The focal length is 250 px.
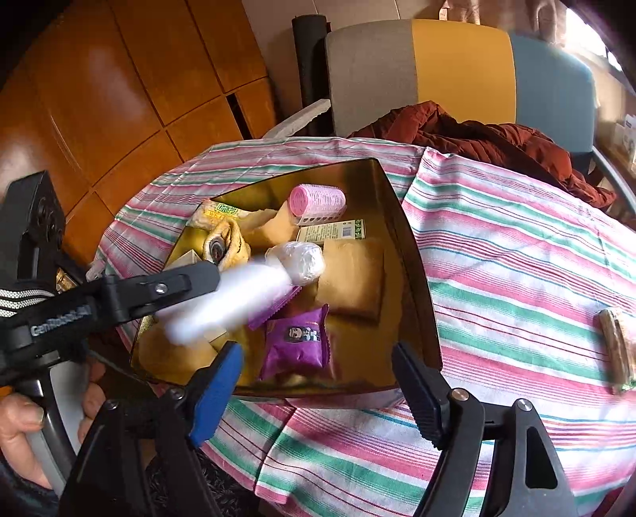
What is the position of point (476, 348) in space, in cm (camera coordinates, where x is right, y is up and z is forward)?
(13.4, -5.9, 16.8)

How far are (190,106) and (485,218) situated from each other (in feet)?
3.77

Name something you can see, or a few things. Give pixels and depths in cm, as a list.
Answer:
- striped tabletop (516, 254): 20.8 cm
- foam block (227, 296): 16.9 cm

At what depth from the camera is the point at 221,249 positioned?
0.23 m

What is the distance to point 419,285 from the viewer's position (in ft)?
0.58

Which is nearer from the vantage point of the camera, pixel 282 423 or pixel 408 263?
pixel 282 423

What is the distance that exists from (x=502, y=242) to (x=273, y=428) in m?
0.31

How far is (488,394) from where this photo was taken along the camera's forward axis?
0.14 metres

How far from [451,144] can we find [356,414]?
514 millimetres

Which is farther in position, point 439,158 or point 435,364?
point 439,158

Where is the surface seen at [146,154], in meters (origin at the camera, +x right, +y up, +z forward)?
(-0.669, 0.487, 0.690)

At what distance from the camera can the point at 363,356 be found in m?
0.20

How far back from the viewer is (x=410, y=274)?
8.35 inches

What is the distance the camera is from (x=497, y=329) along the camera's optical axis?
172 millimetres

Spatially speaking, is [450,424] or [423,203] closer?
[450,424]

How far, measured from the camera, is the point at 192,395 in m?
0.07

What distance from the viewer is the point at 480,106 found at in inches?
21.52

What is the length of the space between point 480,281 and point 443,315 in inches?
2.37
